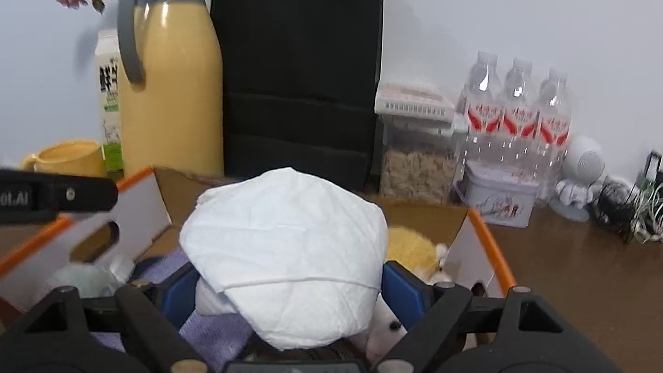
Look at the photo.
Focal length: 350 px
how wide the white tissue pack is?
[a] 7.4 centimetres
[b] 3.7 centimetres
a
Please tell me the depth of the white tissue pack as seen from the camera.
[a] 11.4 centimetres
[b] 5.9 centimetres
a
